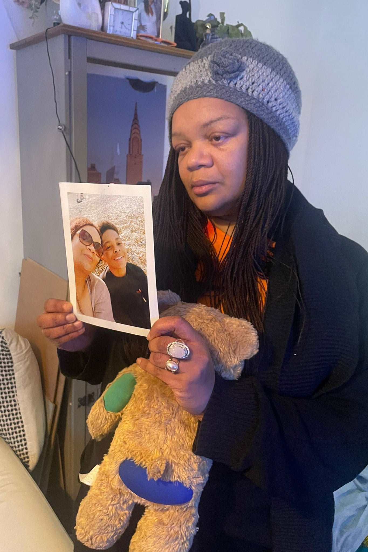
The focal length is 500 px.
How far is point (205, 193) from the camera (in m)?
0.709
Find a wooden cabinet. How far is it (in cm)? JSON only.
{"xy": [61, 164], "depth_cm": 98.6}
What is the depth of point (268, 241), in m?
0.739
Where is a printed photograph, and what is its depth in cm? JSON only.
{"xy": [111, 255], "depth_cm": 65.2}
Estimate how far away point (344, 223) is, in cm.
146.5
